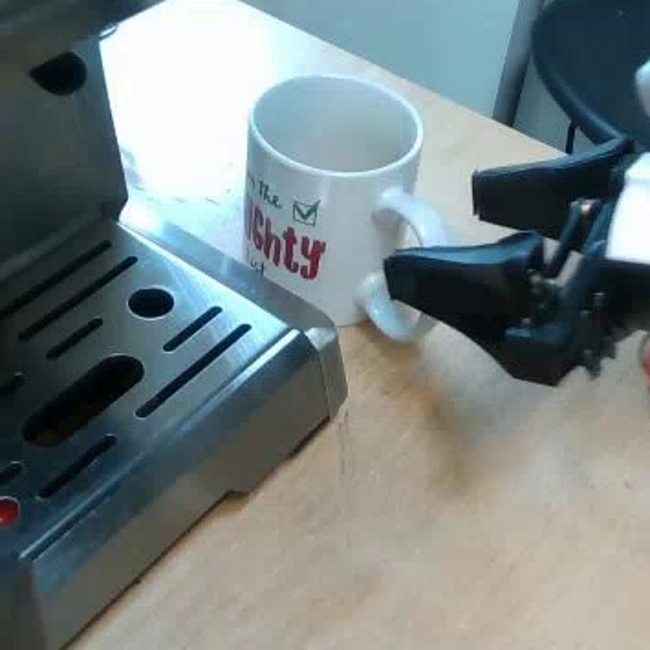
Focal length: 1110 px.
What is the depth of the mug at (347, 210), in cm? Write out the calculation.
Real span ≈ 11.8 cm
Endpoints: (341, 325), (354, 77)
Apparent span = √((354 − 341)² + (325 − 77)²) = 248 px
Distance from the camera = focal length × real span ÷ apparent span = 1110 × 11.8 ÷ 248 = 52.8 cm
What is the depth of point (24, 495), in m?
0.388
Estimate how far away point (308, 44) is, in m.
0.729
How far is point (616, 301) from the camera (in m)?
0.421
